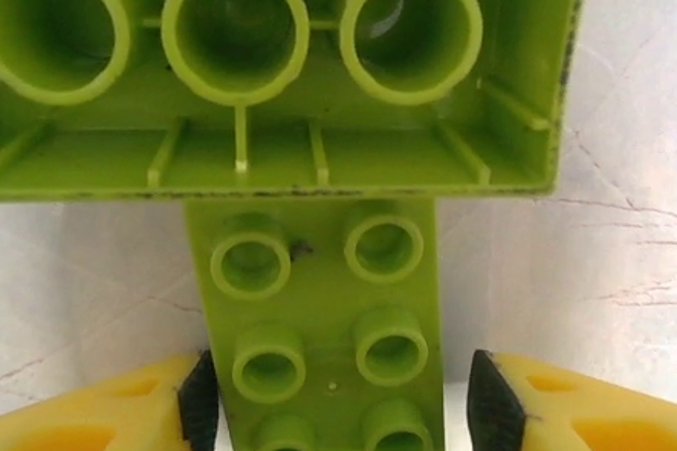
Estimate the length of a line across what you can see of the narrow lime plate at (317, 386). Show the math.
Physical span ≈ 3.2 cm
Opposite edges: (215, 366), (440, 357)
Apparent span = √((440 − 215)² + (366 − 357)²) = 225 px
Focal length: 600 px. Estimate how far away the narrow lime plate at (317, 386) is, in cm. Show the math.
Depth = focal length × physical span ÷ apparent span = 600 × 3.2 ÷ 225 = 8.5 cm
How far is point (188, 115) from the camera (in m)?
0.071
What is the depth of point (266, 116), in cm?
7.2
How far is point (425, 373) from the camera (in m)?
0.086
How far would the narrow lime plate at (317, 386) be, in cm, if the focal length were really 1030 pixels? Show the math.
Depth = focal length × physical span ÷ apparent span = 1030 × 3.2 ÷ 225 = 14.6 cm
